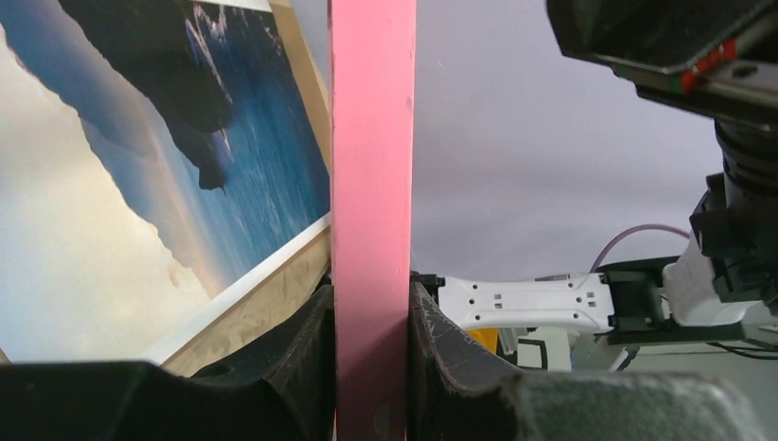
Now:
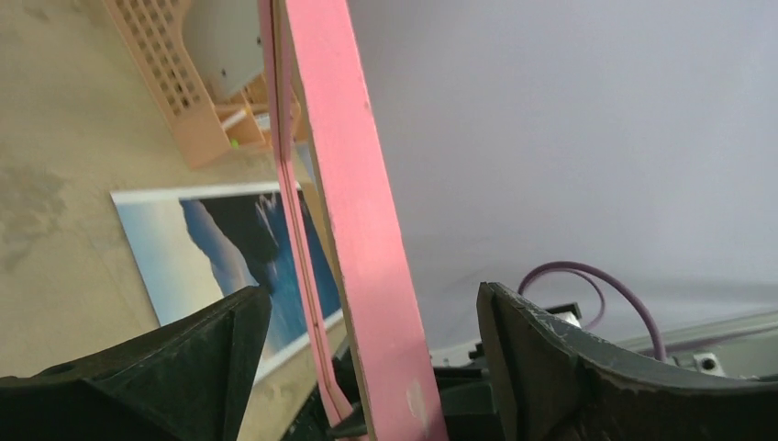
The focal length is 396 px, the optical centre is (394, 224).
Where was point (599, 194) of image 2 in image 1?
hidden
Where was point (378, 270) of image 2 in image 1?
moved
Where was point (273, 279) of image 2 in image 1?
[225, 160]
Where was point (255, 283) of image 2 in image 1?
[190, 166]
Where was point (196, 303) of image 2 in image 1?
[48, 203]
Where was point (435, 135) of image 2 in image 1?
out of view
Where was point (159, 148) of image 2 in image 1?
out of view
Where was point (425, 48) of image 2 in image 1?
out of view
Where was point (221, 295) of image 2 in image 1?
[113, 186]
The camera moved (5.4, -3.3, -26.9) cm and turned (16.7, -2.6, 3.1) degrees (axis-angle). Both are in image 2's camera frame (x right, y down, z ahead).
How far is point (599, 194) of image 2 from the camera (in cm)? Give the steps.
Match in image 1: hidden, so can't triangulate
Depth by eye ≈ 77.9 cm
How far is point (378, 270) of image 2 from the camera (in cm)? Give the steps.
Match in image 1: it moved, so can't triangulate
Depth by eye ≈ 10.7 cm
